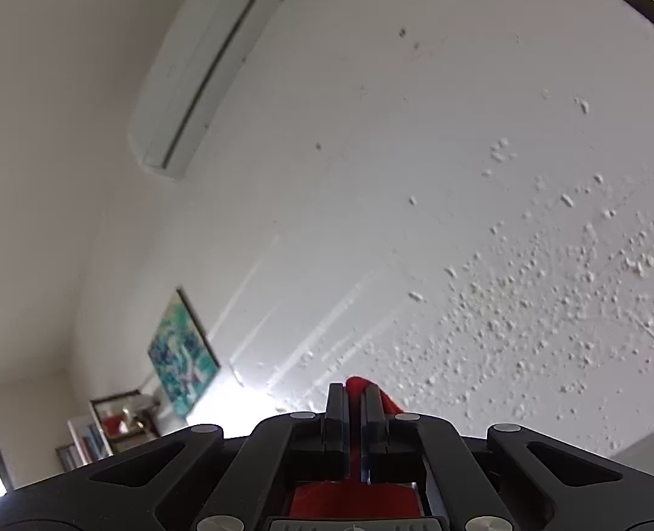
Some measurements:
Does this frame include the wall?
yes
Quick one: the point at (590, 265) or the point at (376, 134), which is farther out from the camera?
The point at (376, 134), by depth.
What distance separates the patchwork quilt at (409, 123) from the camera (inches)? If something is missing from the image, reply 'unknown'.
unknown
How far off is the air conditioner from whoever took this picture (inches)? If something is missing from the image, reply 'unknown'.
Somewhere near 55.4 inches.
